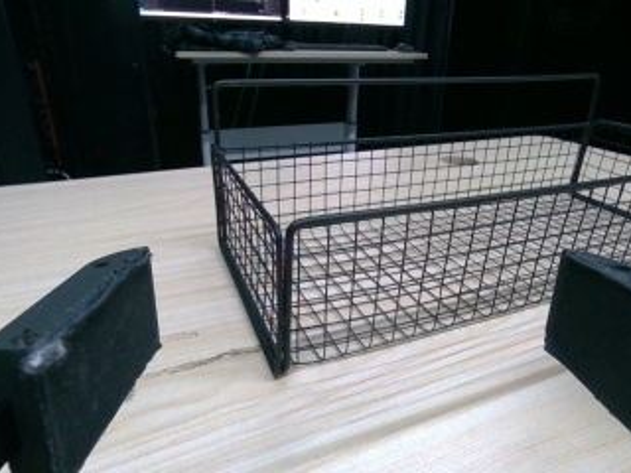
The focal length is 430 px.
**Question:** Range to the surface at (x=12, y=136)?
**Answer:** 143.4 cm.

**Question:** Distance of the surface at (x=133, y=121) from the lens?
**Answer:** 160.1 cm.

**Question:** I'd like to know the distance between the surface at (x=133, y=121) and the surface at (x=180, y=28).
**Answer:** 41.8 cm.

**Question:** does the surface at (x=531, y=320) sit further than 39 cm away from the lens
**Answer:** Nope.

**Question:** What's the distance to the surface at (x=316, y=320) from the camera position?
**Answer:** 24.0 cm.

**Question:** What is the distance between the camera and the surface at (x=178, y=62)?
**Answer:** 172.2 cm.

